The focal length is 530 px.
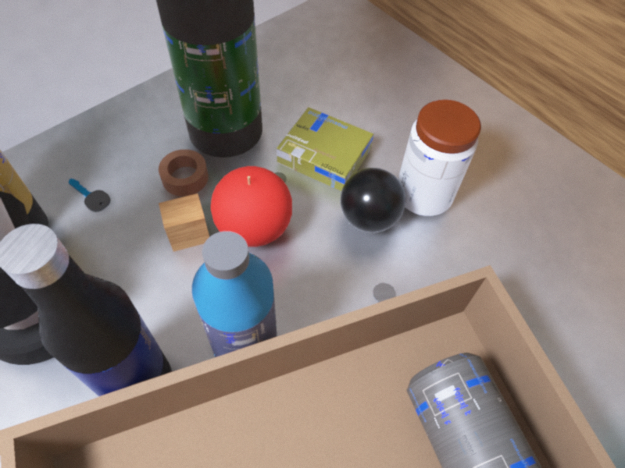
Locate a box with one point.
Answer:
(324, 148)

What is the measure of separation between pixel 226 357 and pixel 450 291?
0.193 metres

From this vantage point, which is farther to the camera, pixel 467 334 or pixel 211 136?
pixel 211 136

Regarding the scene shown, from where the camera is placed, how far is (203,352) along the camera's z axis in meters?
0.485

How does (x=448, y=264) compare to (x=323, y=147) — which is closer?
(x=448, y=264)

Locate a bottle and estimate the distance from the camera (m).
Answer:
(233, 295), 0.364 m

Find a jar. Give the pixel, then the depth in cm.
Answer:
(438, 155), 49.0 cm

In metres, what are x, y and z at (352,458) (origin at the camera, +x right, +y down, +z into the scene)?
(0.033, 0.186, 0.438)

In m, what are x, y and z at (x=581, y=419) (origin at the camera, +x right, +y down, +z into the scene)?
(0.198, 0.137, 0.390)

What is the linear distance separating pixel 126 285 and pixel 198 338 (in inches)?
3.68

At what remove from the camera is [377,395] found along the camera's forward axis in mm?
466

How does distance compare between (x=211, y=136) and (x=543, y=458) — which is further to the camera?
(x=211, y=136)

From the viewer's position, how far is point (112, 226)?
0.554 m

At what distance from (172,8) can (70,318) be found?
11.08 inches

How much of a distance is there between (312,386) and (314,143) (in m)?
0.266

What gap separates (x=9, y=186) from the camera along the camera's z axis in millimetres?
479

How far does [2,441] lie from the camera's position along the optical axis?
37.0 centimetres

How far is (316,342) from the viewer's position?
43.1cm

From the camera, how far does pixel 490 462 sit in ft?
1.238

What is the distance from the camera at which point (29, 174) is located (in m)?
0.588

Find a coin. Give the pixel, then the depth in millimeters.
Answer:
[383, 292], 521 millimeters
